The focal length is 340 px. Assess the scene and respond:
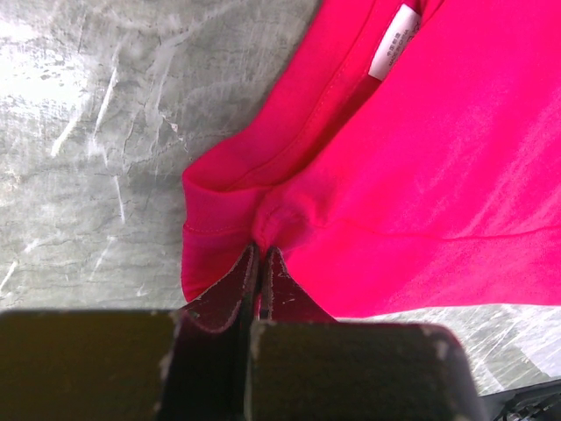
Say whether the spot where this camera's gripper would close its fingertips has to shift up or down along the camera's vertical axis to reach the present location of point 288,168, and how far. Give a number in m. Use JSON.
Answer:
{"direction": "up", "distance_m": 0.035}

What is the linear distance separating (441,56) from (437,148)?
40 millimetres

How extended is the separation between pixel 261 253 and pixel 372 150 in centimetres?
6.1

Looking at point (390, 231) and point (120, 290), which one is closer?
point (120, 290)

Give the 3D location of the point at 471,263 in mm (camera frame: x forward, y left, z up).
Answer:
(212, -120, -32)

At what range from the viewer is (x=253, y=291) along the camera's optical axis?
93 millimetres

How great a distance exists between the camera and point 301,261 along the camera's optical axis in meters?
0.170

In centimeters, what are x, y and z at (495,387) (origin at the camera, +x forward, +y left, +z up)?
(42.1, -26.9, -21.6)

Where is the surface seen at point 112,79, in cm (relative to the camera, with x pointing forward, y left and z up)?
(10.3, 5.1, 4.0)

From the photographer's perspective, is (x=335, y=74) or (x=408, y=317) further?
(x=408, y=317)

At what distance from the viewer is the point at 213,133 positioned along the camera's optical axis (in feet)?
0.404

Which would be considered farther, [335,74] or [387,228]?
[387,228]

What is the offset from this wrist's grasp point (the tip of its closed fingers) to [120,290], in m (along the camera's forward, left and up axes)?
(0.001, 0.064, -0.017)

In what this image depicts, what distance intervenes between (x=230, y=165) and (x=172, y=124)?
0.025 metres

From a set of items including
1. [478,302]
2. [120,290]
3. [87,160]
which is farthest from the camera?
[478,302]

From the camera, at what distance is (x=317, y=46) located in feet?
0.376

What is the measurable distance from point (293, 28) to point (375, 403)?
11.2cm

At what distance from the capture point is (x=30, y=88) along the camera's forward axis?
9.8 cm

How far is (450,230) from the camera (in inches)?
7.49

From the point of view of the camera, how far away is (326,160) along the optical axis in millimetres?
136

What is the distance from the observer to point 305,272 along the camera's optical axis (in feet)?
0.573

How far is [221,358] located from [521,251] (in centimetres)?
24.0

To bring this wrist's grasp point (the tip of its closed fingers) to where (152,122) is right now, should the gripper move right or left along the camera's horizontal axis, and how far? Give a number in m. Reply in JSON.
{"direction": "left", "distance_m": 0.036}

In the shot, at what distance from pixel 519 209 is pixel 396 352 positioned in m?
0.208

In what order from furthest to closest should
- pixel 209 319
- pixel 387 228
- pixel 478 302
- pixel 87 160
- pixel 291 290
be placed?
pixel 478 302 > pixel 387 228 > pixel 87 160 > pixel 291 290 > pixel 209 319

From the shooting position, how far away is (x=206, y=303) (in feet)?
0.275

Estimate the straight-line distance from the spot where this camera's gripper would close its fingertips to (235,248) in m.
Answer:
0.014
